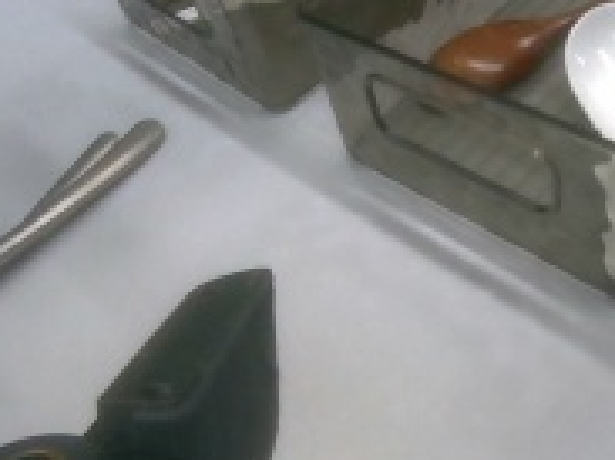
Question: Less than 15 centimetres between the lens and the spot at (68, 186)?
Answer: No.

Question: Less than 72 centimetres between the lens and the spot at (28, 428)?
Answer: Yes.

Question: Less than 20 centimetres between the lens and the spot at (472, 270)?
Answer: No.

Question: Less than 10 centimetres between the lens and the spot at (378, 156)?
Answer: No.

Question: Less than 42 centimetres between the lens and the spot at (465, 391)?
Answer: Yes.

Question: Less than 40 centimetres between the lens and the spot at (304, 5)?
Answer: Yes.

